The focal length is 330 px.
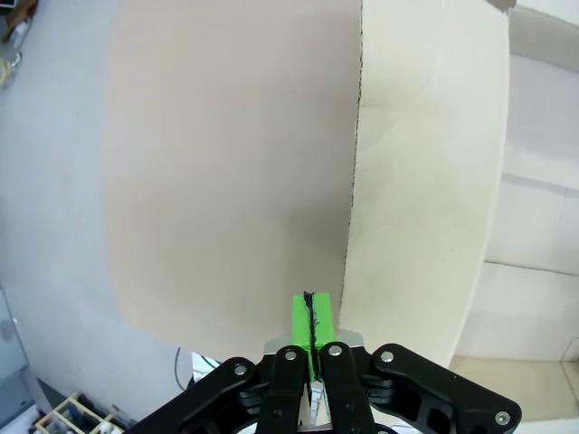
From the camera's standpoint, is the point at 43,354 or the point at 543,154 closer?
the point at 543,154

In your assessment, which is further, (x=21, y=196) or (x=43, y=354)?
(x=43, y=354)

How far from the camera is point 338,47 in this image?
294mm

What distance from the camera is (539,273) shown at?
0.928ft

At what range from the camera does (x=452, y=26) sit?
0.575 ft

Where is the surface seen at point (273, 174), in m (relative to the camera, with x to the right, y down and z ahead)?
(-0.014, -0.049, 0.349)

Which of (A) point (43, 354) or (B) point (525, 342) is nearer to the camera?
(B) point (525, 342)

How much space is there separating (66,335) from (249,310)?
2576 millimetres

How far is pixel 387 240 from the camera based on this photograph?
8.95 inches

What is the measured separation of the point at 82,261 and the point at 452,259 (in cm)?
211.4

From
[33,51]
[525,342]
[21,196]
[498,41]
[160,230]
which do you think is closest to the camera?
[498,41]

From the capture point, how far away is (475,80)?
181mm

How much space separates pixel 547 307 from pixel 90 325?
2.438 m

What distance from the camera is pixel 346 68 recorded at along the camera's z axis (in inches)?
11.75

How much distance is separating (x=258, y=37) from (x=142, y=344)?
6.442ft

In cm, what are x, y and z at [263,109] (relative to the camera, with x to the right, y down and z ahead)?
(-2.4, -11.7, 33.4)

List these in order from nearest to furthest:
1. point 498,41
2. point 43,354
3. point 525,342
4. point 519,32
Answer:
point 498,41 < point 519,32 < point 525,342 < point 43,354

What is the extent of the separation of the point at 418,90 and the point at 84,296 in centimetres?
229.2

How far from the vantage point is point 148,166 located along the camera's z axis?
397 mm

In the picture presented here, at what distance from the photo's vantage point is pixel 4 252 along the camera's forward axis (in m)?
2.203

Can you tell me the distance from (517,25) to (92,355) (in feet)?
9.117

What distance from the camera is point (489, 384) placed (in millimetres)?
281

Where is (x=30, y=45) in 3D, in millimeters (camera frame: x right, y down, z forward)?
(-1786, -1216, 1523)
